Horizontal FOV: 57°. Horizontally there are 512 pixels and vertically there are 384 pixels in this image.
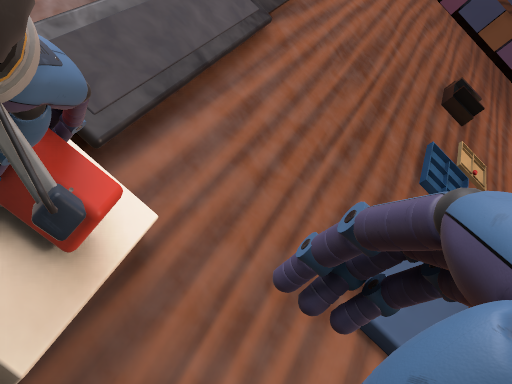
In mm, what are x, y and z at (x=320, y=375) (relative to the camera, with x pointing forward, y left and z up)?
(567, -77, -220)

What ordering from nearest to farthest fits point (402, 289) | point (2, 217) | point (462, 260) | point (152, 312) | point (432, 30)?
point (462, 260)
point (402, 289)
point (2, 217)
point (152, 312)
point (432, 30)

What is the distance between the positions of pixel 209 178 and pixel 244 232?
8.5cm

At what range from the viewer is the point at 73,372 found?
1.320 ft

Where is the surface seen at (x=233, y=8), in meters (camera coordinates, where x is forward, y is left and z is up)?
(0.842, 0.040, 0.327)

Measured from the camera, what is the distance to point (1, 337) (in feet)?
1.138

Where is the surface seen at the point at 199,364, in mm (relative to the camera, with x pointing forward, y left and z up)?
(478, 57, -174)

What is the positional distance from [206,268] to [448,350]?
1.569 feet

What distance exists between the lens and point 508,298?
0.290 ft

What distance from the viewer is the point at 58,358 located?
0.401 metres

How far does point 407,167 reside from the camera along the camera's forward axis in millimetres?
1014

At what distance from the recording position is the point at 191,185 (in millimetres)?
599

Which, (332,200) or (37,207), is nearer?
(37,207)

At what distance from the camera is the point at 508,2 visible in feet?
8.715

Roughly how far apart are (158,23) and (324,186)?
1.180 feet

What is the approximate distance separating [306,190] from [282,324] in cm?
24.2

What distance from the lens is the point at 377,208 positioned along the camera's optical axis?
16.7 cm

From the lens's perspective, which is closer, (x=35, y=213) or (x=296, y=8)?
(x=35, y=213)

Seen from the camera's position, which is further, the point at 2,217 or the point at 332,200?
the point at 332,200

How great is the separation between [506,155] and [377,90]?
644 mm

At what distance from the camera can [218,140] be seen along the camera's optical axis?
67.7cm

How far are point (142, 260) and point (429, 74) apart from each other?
1234mm

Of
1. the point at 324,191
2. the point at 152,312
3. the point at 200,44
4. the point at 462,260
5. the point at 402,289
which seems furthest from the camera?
the point at 324,191
